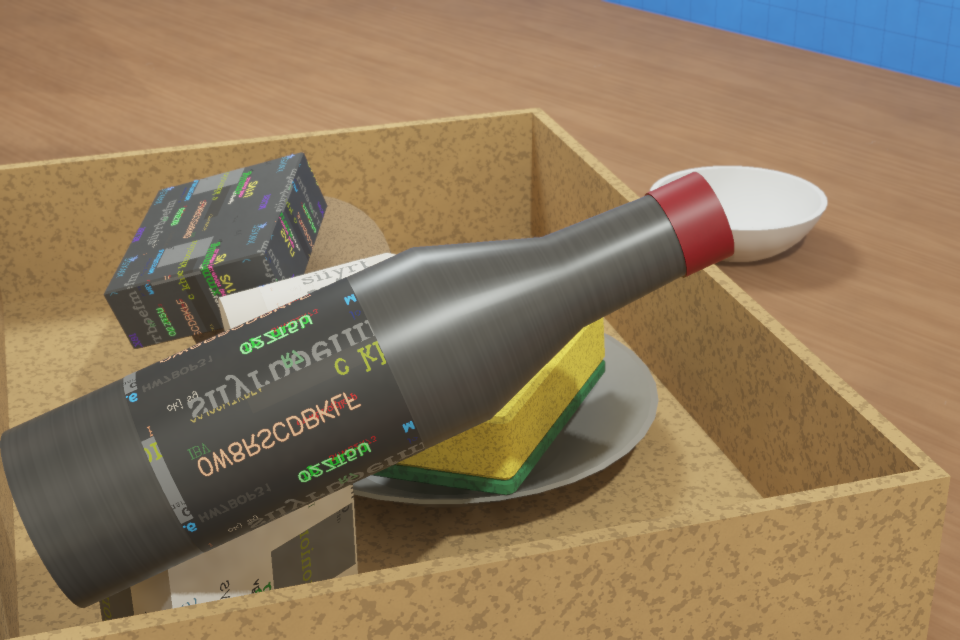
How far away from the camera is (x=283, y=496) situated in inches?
17.80

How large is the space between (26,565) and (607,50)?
2.465 feet

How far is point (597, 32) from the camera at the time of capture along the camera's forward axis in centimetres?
124.3

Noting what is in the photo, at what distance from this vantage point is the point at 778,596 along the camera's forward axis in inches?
18.82

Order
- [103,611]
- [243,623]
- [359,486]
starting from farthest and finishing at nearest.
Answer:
1. [359,486]
2. [103,611]
3. [243,623]

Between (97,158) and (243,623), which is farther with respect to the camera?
(97,158)

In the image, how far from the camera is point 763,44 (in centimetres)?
120.5

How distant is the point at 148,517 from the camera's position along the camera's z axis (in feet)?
1.443

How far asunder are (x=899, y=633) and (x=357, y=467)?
0.192m

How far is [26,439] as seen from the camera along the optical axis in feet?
1.467

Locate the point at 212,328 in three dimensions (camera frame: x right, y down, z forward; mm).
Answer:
(-108, 3, 609)

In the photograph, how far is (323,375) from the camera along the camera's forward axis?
44.4cm

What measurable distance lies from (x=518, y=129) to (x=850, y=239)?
7.79 inches

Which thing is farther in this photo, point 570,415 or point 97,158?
point 97,158

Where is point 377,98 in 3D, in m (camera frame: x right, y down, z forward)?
(-0.074, -0.160, 1.088)

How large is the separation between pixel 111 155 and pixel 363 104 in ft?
1.112

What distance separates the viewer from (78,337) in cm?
73.6

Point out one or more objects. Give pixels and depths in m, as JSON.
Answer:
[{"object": "box", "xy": [215, 247], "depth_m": 0.604}]
